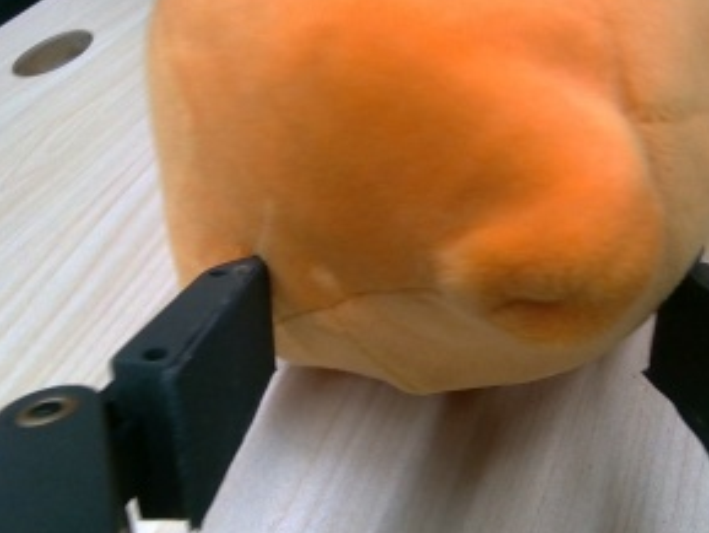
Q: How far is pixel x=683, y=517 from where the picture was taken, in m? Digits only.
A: 0.105
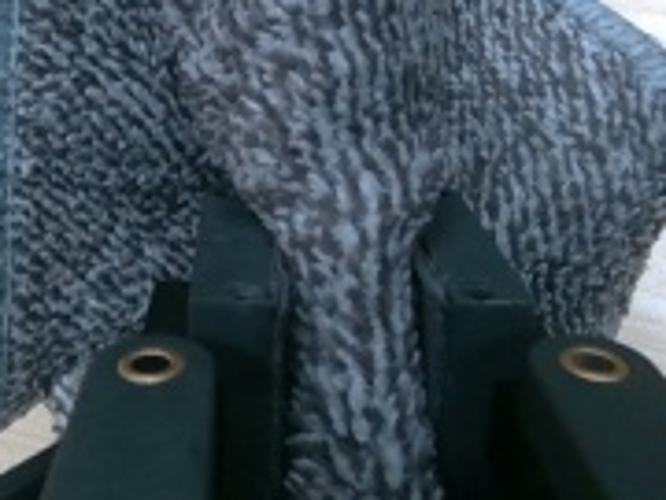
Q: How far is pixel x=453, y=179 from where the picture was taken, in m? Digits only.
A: 0.097
